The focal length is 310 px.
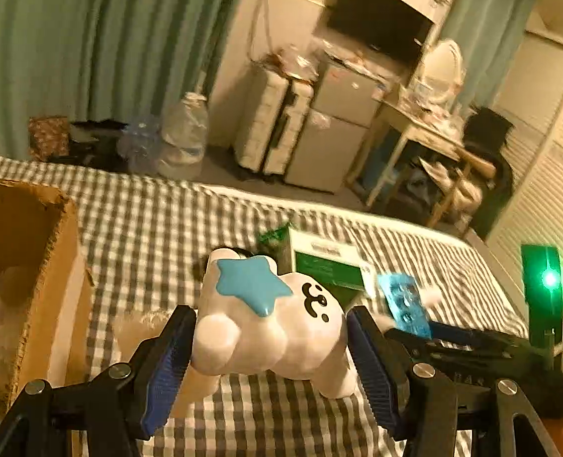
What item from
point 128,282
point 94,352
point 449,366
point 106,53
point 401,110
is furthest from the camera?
point 401,110

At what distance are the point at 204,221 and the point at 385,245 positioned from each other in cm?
30.4

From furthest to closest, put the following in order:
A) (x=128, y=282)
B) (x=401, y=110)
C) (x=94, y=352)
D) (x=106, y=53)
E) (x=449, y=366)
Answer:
(x=401, y=110)
(x=106, y=53)
(x=128, y=282)
(x=94, y=352)
(x=449, y=366)

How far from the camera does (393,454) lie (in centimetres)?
24.7

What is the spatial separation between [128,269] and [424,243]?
0.529 m

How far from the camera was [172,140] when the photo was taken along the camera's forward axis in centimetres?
140.4

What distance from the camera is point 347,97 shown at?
159.1 cm

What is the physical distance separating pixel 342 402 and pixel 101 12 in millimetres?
2123

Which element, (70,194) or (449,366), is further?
(70,194)

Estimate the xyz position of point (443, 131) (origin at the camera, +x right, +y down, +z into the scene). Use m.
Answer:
(1.113, -0.664, 1.806)

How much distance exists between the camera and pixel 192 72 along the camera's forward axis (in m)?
1.705

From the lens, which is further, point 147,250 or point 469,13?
point 469,13

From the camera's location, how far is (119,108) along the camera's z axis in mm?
1727

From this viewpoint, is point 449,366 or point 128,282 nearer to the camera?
point 449,366

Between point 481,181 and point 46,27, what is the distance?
7.985 feet

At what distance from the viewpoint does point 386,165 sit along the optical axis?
191.0cm

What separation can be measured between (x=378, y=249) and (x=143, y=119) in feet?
5.100

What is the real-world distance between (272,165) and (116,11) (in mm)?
1414

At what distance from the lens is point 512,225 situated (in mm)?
1856

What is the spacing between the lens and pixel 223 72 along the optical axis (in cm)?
171.6

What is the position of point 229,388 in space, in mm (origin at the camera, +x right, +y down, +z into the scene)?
(-50, 155, 266)

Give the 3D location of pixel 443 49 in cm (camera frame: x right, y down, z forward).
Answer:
(119.2, -130.1, 171.4)

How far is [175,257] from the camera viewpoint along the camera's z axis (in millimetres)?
356
